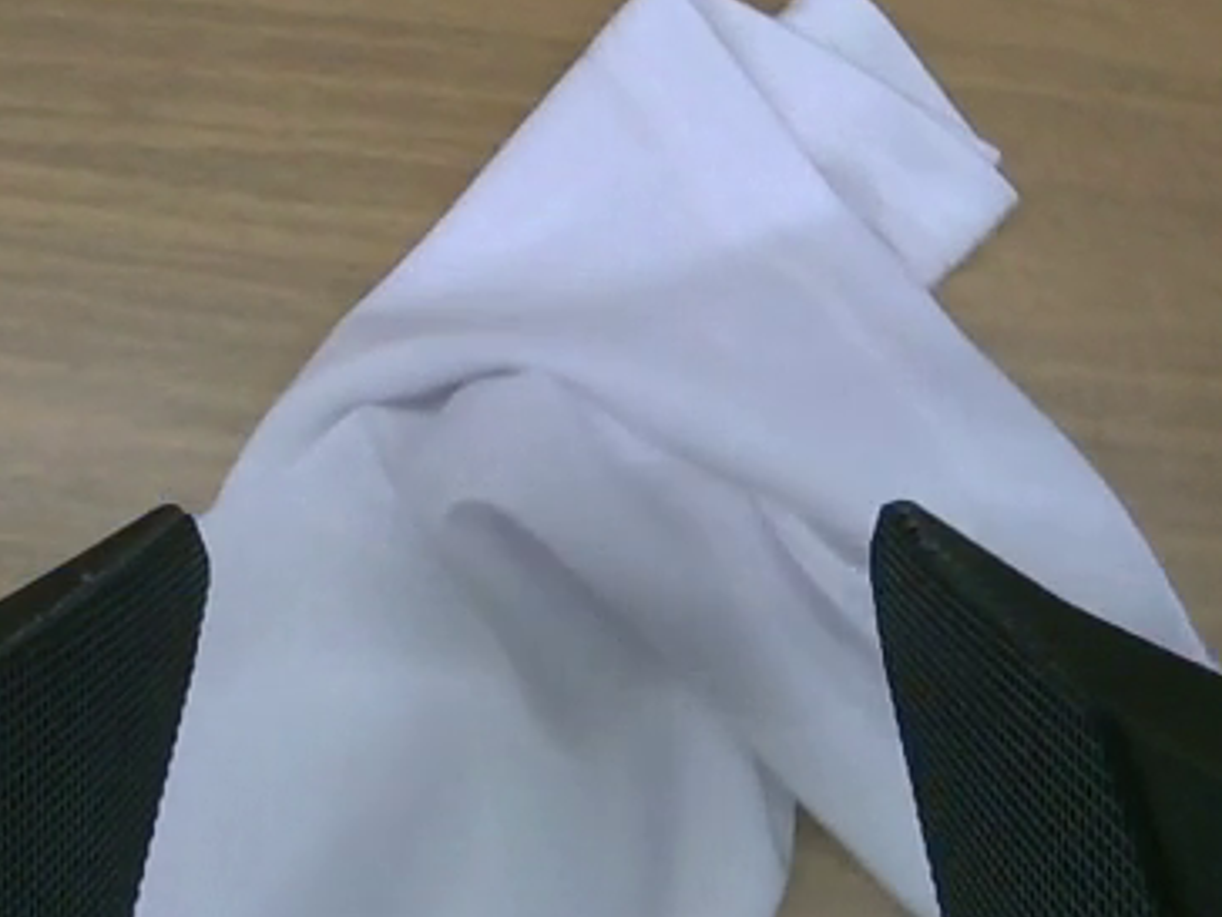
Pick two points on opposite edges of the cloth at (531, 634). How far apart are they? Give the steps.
Physical span ≈ 12.0 cm
Edges: (290, 393), (781, 884)
Span in pixels = √((781 − 290)² + (884 − 393)²) = 694 px
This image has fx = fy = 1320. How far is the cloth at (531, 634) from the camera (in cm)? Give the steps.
Distance from the camera = focal length × physical span / span in pixels = 1320 × 12.0 / 694 = 22.8 cm
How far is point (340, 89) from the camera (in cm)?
24.2
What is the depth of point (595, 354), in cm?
22.1
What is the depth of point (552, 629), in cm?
22.6
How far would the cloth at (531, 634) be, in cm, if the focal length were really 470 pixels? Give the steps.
Distance from the camera = focal length × physical span / span in pixels = 470 × 12.0 / 694 = 8.1 cm
